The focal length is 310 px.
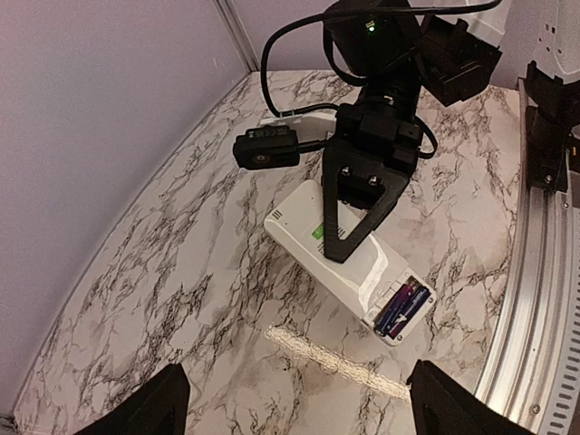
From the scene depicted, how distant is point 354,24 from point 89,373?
0.612 meters

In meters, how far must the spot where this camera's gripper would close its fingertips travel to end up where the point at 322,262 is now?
0.127

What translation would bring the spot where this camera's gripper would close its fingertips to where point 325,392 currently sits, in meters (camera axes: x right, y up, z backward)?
(0.032, -0.134, -0.210)

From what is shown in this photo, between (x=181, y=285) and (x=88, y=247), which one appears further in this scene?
(x=88, y=247)

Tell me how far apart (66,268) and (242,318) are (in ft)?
1.523

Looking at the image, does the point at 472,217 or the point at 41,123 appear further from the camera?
the point at 41,123

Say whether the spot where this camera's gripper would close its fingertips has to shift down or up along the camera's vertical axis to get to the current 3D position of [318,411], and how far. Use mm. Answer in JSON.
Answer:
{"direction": "down", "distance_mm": 153}

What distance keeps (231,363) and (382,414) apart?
0.635ft

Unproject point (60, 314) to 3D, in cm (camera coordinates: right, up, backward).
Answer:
(-51.3, -19.6, -51.2)

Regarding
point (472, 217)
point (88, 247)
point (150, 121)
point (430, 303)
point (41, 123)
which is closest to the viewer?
point (430, 303)

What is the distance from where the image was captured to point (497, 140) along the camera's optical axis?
0.417m

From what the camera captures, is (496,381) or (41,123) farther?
(41,123)

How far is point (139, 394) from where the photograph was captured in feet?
0.227

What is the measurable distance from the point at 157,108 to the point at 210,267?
0.445 metres

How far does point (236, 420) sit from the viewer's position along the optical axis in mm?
309

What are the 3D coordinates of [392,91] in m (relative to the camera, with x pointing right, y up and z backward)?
(0.084, 0.115, -0.239)

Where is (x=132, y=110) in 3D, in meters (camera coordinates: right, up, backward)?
(-0.372, 0.260, -0.599)

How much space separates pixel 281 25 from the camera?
0.694 meters

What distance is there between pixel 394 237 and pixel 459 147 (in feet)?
0.661

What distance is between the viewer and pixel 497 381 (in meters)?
0.246

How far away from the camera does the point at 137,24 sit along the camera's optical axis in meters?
0.530

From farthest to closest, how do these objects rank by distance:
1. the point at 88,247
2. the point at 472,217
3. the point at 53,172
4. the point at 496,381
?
the point at 88,247, the point at 53,172, the point at 472,217, the point at 496,381

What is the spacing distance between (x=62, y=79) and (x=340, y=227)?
0.617 meters

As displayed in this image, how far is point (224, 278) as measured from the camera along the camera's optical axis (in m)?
0.433

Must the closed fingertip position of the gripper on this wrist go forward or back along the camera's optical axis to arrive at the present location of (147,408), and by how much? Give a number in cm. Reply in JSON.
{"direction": "back", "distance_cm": 2.8}

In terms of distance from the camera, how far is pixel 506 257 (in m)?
0.316

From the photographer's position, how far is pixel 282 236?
8.81 inches
